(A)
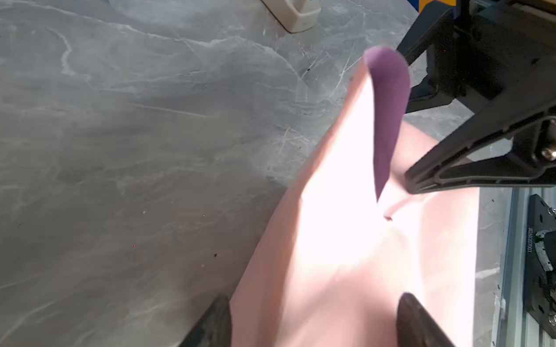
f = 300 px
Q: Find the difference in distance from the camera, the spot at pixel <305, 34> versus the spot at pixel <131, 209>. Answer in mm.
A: approx. 141 millimeters
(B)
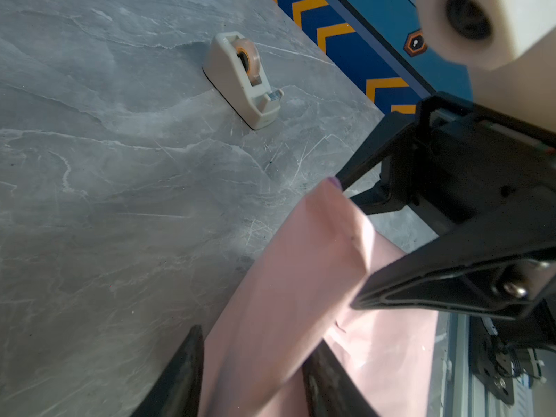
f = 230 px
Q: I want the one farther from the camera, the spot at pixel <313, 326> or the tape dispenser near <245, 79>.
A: the tape dispenser near <245, 79>
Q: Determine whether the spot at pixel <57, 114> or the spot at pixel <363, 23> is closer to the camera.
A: the spot at pixel <57, 114>
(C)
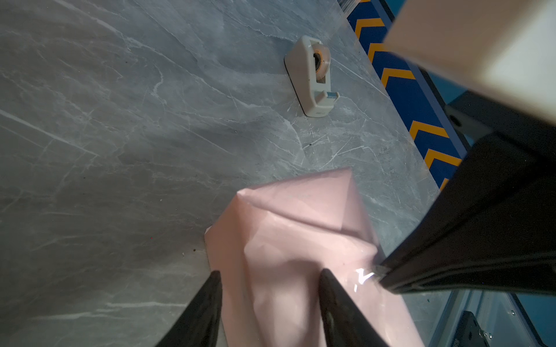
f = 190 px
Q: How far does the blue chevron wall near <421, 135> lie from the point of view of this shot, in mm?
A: approx. 536 millimeters
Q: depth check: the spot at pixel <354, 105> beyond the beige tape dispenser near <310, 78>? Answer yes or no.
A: yes
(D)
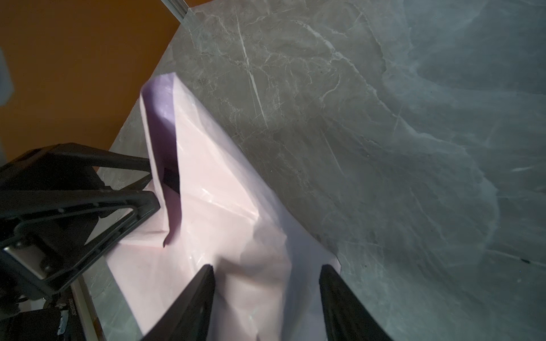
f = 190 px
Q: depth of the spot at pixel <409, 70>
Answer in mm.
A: approx. 213 millimeters
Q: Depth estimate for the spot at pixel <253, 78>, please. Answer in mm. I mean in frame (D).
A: approx. 339 millimeters
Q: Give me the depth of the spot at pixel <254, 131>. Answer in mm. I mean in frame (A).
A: approx. 274 millimeters
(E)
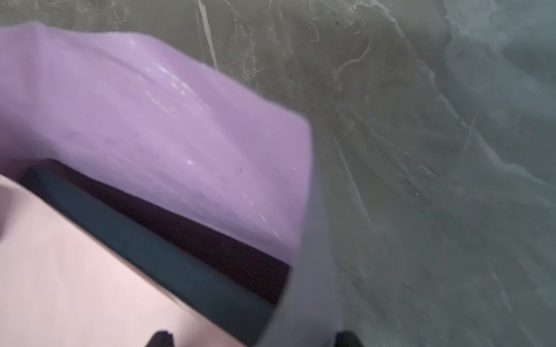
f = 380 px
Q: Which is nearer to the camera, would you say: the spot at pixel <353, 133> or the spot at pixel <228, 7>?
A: the spot at pixel <353, 133>
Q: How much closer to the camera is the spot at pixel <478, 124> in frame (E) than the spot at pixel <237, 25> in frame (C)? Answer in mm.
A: 90 millimeters
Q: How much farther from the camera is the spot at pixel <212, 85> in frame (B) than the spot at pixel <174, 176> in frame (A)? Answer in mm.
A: 83 millimeters
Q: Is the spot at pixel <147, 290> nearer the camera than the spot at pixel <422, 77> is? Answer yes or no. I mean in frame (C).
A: yes
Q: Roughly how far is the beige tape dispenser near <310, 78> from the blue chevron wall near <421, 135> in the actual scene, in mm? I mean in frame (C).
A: approx. 422 millimeters
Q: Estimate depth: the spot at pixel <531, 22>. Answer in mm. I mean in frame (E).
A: approx. 244 millimeters
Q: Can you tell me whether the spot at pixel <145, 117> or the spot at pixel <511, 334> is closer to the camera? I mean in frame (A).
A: the spot at pixel <145, 117>
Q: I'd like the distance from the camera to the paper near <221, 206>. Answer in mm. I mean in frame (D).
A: approx. 90 millimeters
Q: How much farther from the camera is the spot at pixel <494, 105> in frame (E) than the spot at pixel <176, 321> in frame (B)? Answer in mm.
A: 44 millimeters
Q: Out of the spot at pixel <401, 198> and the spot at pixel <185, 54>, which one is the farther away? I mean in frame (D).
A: the spot at pixel <185, 54>
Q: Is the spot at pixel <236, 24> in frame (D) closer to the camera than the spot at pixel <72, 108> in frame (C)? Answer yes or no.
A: no
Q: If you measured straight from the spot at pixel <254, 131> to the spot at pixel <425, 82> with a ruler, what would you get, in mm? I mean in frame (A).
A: approx. 151 millimeters
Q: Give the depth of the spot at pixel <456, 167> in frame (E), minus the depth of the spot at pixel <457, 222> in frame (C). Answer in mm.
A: 144 millimeters
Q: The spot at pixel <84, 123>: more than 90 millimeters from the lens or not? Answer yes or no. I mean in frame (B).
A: yes
